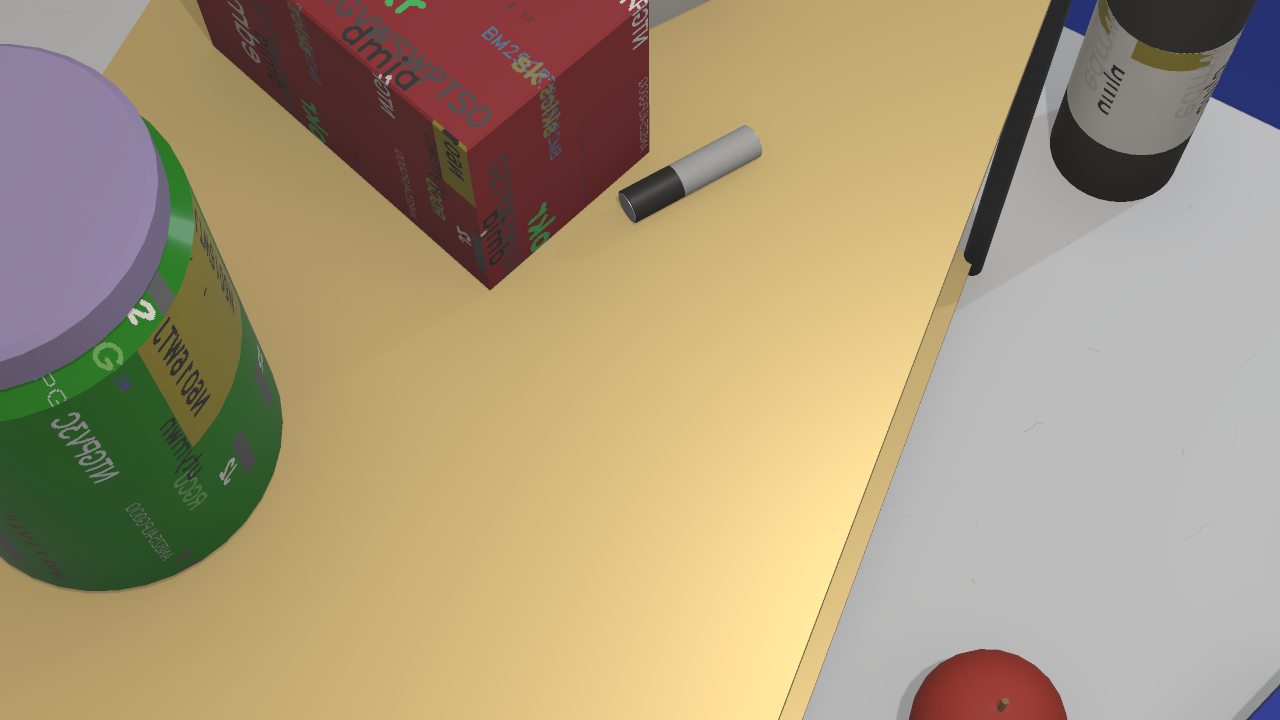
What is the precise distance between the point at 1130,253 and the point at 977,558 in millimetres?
169

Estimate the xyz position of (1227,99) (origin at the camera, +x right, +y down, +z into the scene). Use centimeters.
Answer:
(56.9, -25.2, 172.4)

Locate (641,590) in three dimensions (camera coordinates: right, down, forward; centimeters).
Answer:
(0.0, 6.1, 47.2)

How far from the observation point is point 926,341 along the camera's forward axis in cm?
78.6

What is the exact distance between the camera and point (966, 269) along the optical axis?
802mm

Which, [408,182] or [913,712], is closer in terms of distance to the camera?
[408,182]

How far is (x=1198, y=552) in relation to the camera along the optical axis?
2.466ft

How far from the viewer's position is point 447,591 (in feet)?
1.549

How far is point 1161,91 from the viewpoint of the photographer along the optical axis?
75.0 cm

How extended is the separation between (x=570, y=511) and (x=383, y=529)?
51mm

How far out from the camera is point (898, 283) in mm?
513

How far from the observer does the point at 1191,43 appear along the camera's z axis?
0.720 metres

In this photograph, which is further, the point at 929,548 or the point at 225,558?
the point at 929,548

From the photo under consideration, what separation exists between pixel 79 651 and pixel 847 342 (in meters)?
0.224

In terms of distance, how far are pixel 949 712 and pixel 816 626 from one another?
0.077 metres

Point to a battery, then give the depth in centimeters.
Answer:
(690, 173), 51.8 centimeters

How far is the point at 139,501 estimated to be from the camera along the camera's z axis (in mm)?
427

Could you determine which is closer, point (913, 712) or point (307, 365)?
point (307, 365)
